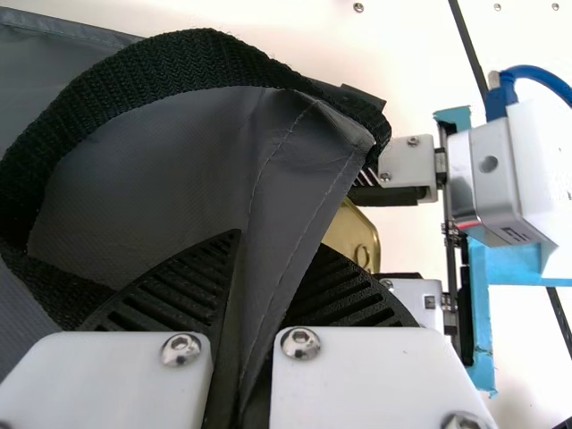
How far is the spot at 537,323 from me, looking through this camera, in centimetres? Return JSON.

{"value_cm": 39.4}

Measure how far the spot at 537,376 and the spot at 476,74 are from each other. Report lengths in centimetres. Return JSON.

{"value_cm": 38.1}

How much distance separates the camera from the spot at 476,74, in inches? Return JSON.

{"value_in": 18.7}

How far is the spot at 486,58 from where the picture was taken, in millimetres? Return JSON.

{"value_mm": 485}

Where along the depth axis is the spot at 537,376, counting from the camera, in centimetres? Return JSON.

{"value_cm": 37.8}

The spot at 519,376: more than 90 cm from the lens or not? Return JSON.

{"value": false}

